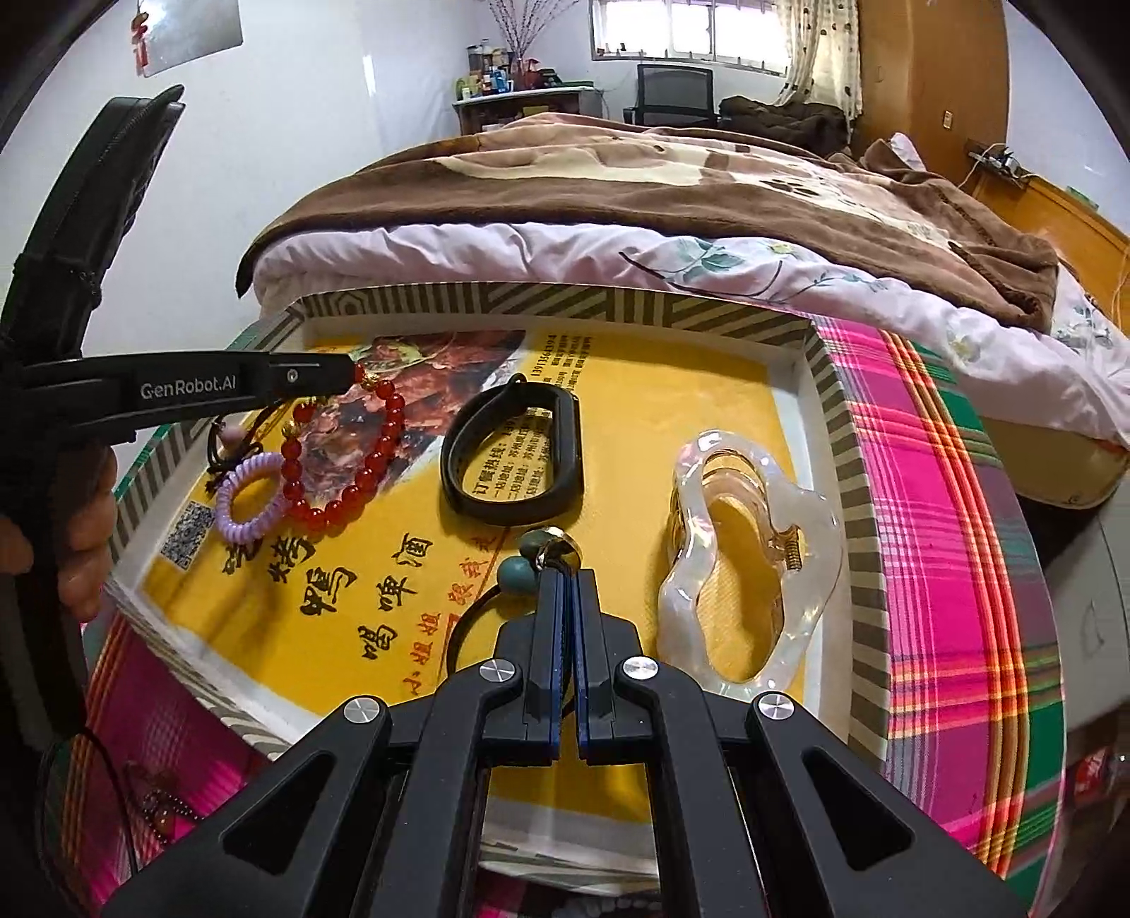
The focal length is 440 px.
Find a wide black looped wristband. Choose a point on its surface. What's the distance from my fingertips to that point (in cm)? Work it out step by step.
Where the fingertips would meet: pixel (565, 593), depth ≈ 12.9 cm
Wide black looped wristband: pixel (503, 403), depth ≈ 18.0 cm
Ahead = object depth - fingertip depth = 18.0 - 12.9 = 5.1 cm
Right of the fingertips ≈ -2.6 cm
Down from the fingertips ≈ -6.6 cm
Straight-line distance = √(ahead² + right² + down²) = √(5.1² + (-2.6)² + (-6.6)²) = 8.7 cm
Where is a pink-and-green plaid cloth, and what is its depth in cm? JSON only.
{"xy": [927, 467], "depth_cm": 16.2}
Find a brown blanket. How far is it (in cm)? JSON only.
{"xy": [881, 218], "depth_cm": 63.4}
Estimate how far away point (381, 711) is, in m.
0.064
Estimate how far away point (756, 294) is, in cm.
42.0
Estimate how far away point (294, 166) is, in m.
1.044
